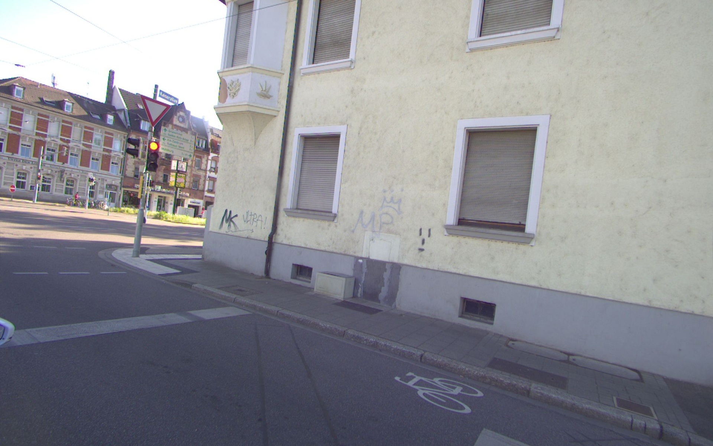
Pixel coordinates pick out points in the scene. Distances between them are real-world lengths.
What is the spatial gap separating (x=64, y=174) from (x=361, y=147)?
185 feet

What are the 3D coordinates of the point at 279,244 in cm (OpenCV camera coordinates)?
(-193, 26, 892)

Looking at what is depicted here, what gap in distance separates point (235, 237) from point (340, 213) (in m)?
3.36

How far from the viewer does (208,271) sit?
911cm

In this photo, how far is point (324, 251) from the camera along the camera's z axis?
825 centimetres

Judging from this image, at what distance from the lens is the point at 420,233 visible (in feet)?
23.3

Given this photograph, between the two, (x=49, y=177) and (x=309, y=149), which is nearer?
(x=309, y=149)

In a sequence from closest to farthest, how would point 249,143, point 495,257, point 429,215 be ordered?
point 495,257 < point 429,215 < point 249,143

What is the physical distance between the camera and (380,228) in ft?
24.8

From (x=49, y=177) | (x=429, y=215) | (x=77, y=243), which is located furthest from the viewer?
(x=49, y=177)

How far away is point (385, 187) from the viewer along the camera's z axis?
7558mm

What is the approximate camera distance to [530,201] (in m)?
6.20

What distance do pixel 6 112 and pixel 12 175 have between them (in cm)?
715

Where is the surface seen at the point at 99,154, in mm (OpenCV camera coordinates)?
(-36449, -10691, 51702)

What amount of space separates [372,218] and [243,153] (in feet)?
14.3

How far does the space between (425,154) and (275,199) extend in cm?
401

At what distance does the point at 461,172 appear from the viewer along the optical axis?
678 centimetres

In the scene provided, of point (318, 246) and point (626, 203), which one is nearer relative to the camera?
point (626, 203)

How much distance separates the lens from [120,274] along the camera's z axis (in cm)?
782

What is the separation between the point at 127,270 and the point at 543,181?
8.85 metres

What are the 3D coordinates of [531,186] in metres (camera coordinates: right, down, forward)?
(2.92, -0.76, 6.17)

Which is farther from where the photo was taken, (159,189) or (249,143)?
(159,189)

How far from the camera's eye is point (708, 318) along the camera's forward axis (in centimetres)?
487
